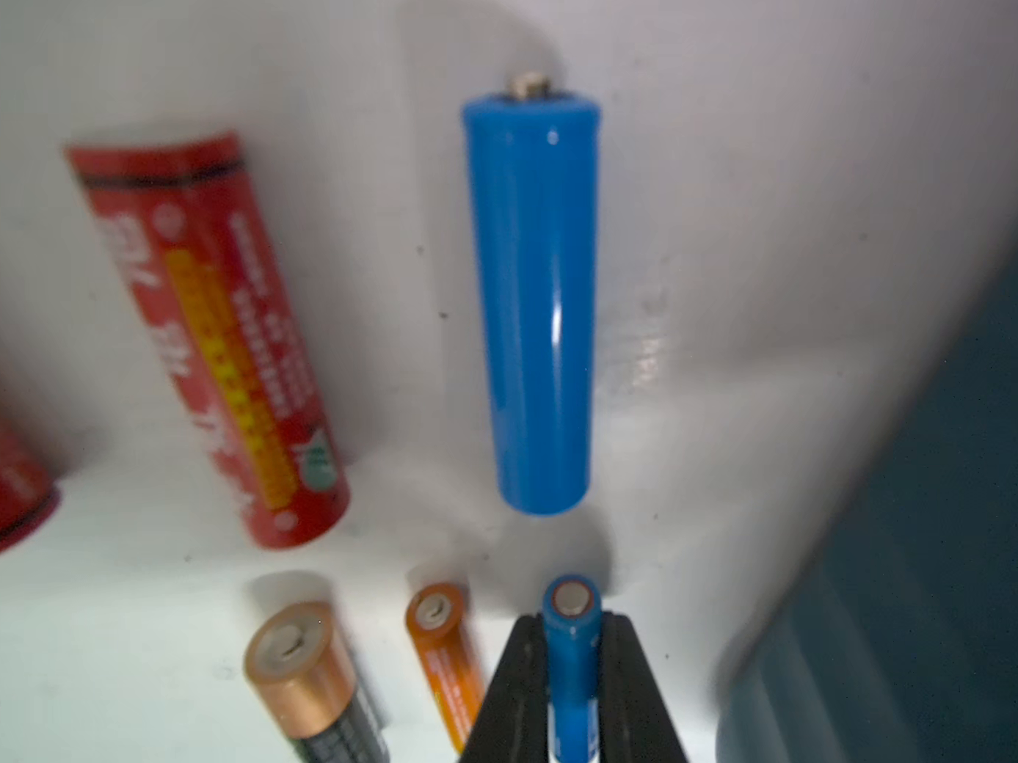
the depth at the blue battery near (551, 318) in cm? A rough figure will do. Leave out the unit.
5
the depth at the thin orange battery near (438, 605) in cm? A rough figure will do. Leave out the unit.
9
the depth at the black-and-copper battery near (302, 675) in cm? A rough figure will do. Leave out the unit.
8
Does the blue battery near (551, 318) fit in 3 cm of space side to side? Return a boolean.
true
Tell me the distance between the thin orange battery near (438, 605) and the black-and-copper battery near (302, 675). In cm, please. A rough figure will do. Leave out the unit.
2
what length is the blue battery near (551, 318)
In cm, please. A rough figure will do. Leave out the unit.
5
